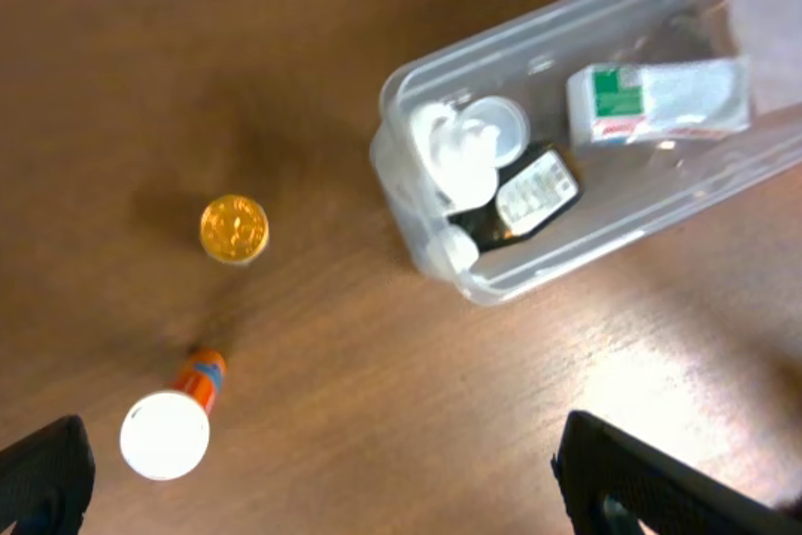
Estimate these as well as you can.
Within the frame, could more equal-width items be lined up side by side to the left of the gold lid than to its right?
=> No
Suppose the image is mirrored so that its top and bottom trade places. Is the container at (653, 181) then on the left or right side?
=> Right
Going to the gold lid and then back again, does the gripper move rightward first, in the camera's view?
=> No
